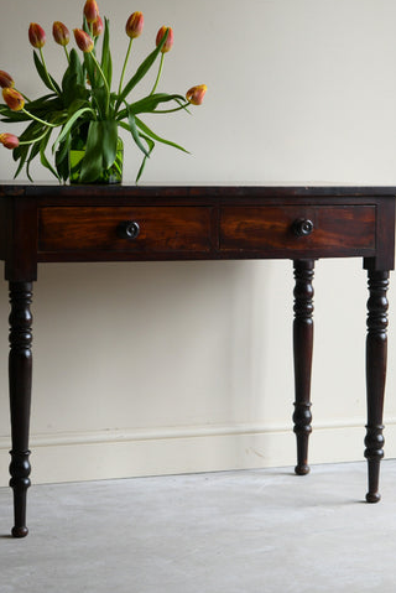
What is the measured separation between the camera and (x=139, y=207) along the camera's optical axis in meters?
2.31

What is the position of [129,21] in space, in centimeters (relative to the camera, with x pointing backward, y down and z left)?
(-253, -66, 17)

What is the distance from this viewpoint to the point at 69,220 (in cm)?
226

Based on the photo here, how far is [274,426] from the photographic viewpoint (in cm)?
301

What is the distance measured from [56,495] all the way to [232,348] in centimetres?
66

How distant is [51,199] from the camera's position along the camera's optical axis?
224 centimetres

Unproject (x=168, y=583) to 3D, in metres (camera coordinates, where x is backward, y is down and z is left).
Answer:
(-2.07, 0.57, 0.06)

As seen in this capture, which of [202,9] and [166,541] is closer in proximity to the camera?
[166,541]

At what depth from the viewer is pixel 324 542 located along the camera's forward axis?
234cm

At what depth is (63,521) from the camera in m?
2.46

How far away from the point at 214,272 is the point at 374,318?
0.54m

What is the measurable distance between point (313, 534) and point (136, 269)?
89cm

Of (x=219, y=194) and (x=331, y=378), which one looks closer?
(x=219, y=194)

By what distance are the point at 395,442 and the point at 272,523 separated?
2.55 feet

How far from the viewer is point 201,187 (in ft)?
7.69

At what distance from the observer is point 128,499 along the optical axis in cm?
266

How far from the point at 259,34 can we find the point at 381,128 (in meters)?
0.46

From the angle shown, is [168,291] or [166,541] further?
[168,291]

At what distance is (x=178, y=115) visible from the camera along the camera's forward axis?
9.37 feet

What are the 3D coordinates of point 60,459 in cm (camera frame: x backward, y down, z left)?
(-281, 44, 37)

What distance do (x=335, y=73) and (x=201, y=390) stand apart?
38.7 inches
